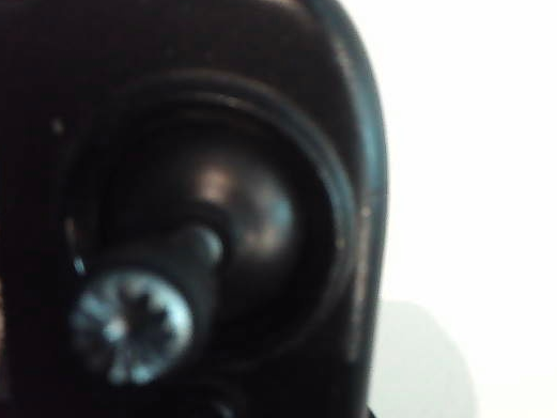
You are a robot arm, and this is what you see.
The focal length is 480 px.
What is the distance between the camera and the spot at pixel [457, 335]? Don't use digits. Ten centimetres
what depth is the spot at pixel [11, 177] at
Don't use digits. Seven centimetres
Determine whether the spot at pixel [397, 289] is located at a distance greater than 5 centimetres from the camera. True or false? True
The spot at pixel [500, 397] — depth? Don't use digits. Ten centimetres
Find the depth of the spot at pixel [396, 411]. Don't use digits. Eleven centimetres
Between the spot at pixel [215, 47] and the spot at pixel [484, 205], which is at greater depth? The spot at pixel [484, 205]
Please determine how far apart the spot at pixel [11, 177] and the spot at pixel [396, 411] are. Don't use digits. Nine centimetres
